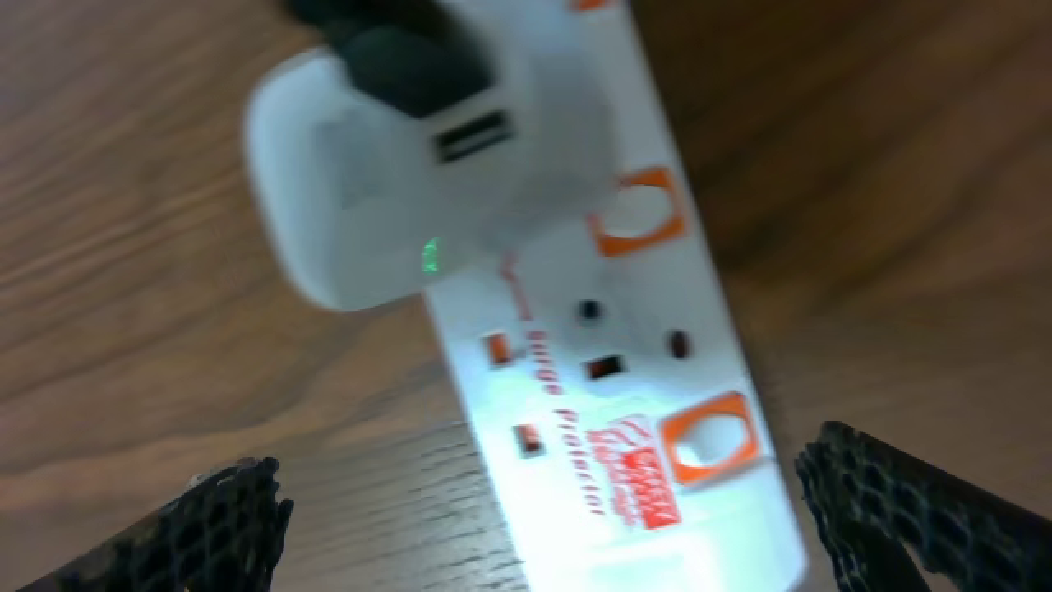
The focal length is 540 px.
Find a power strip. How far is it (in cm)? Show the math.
Pixel: (589, 339)
Endpoints: (453, 370), (717, 283)
Size in the image = sqrt((717 - 453)**2 + (370 - 283)**2) = 278 px
Actual size ~ 6.5 cm
Depth = focal length * actual size / size in the image = 540 * 6.5 / 278 = 12.6 cm
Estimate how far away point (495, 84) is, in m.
0.087
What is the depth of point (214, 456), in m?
0.174
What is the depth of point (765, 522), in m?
0.125
